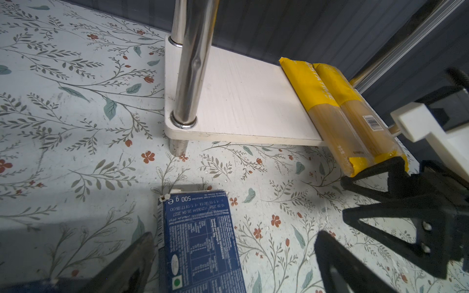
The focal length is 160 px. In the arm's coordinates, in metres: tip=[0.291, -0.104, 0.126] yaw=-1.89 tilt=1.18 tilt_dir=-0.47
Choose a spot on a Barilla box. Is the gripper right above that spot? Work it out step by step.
Barilla box: at (199, 256)
Going straight down, the gripper lands at: (203, 258)
Error right in the image ≈ -0.004 m
Error up in the image ≈ 0.001 m
Image right, in the arm's axes = (cos(yaw), sin(yaw)) = (cos(-1.89), sin(-1.89)) = (-0.314, -0.949)
Image up, in the arm's axes = (-sin(yaw), cos(yaw)) = (0.949, -0.314)
Move = error right × image right + error up × image up = -0.004 × (-0.314, -0.949) + 0.001 × (0.949, -0.314) = (0.002, 0.003) m
Goal = tip + move = (0.291, -0.104) + (0.002, 0.003) = (0.293, -0.101) m
Distance to move = √(0.002² + 0.003²) = 0.004 m
Lined up (within 0.02 m)? 0.004 < 0.02, so yes
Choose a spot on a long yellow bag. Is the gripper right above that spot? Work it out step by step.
Long yellow bag: at (350, 154)
Going straight down, the gripper lands at: (203, 258)
Error right in the image ≈ 0.194 m
Error up in the image ≈ 0.125 m
Image right, in the arm's axes = (cos(yaw), sin(yaw)) = (cos(-1.89), sin(-1.89)) = (-0.314, -0.949)
Image up, in the arm's axes = (-sin(yaw), cos(yaw)) = (0.949, -0.314)
Move = error right × image right + error up × image up = 0.194 × (-0.314, -0.949) + 0.125 × (0.949, -0.314) = (0.058, -0.223) m
Goal = tip + move = (0.291, -0.104) + (0.058, -0.223) = (0.349, -0.327) m
Distance to move = √(0.058² + (-0.223)²) = 0.230 m
Lined up (within 0.02 m)? 0.230 ≥ 0.02, so no
